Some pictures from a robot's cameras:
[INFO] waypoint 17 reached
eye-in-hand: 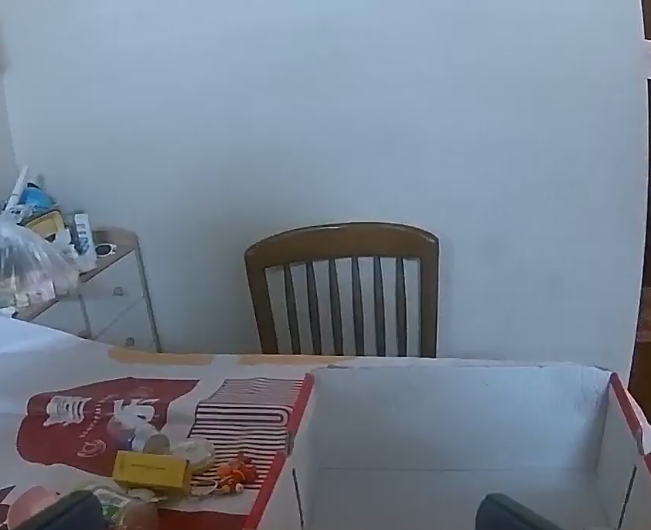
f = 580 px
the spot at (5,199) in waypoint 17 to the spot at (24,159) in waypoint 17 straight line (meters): 0.14
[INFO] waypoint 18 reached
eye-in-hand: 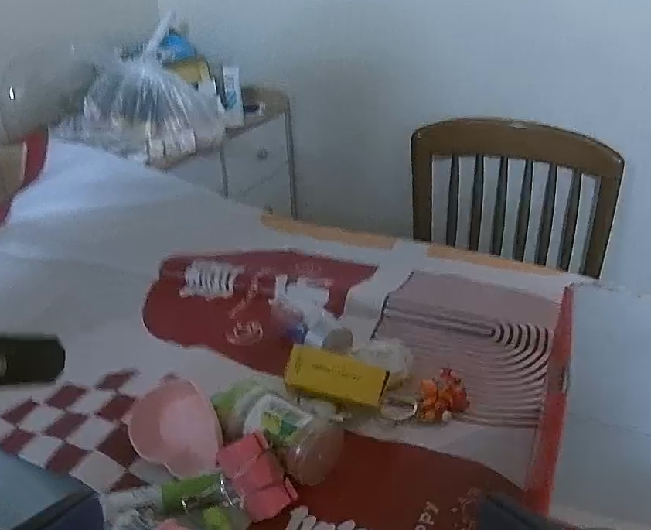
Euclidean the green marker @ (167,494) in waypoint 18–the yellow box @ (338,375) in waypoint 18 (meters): 0.15
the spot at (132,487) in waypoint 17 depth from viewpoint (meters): 0.49
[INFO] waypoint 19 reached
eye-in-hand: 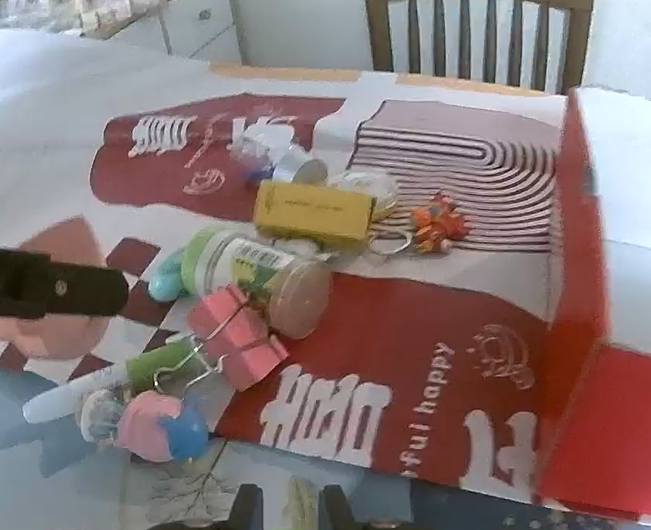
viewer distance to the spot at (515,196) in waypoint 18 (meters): 1.23
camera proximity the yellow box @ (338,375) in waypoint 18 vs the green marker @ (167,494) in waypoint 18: green marker
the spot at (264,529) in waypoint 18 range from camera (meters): 0.32
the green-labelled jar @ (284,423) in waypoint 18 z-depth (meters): 0.35
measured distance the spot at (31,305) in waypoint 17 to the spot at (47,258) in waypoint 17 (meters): 0.11
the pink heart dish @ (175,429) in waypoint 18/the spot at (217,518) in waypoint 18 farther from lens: pink heart dish @ (175,429) in waypoint 18
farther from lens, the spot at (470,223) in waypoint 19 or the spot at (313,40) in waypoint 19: spot at (313,40) in waypoint 19
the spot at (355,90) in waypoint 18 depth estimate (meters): 1.28
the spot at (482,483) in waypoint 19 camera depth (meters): 0.24
